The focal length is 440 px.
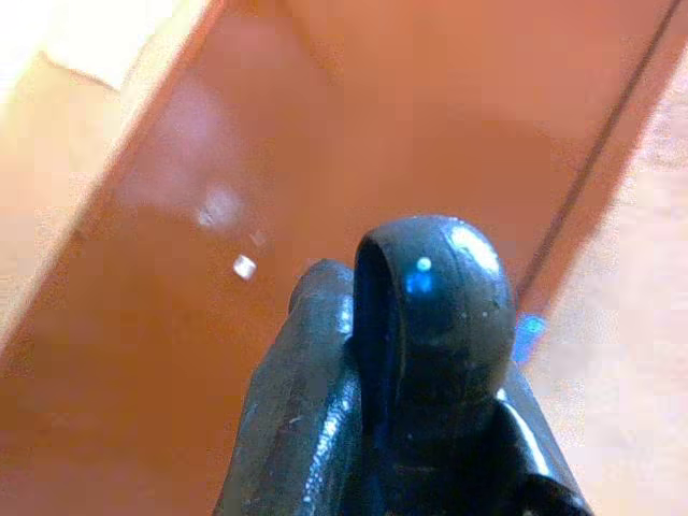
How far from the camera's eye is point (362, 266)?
2.45 inches

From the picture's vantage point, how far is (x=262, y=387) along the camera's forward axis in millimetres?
61

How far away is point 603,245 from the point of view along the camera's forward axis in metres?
0.569

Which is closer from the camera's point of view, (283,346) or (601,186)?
(283,346)

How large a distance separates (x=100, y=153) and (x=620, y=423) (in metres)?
0.973

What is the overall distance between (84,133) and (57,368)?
0.469 meters

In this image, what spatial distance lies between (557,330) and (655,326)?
0.348ft

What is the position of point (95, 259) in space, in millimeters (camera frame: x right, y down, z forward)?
(-495, 16, 859)

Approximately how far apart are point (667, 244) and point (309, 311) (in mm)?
626

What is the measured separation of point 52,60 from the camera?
2.988 ft

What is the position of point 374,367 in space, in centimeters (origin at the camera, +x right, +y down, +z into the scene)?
(0.4, 1.6, 6.1)

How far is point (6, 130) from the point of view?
907mm

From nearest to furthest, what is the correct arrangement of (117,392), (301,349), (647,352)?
(301,349) < (647,352) < (117,392)

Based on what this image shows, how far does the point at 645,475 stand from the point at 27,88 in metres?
1.226

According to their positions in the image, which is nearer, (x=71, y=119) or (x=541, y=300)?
(x=541, y=300)

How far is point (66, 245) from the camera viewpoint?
87.1cm

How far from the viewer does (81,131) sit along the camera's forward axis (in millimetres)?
884

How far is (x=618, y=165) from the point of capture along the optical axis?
1.967 ft

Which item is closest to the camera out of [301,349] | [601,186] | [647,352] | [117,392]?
[301,349]

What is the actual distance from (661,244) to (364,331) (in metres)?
0.626

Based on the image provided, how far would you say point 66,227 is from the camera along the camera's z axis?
0.873 m

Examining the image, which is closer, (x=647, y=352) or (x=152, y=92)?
(x=647, y=352)

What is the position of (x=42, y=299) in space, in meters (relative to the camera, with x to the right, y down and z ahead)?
(-0.606, 0.095, 0.868)
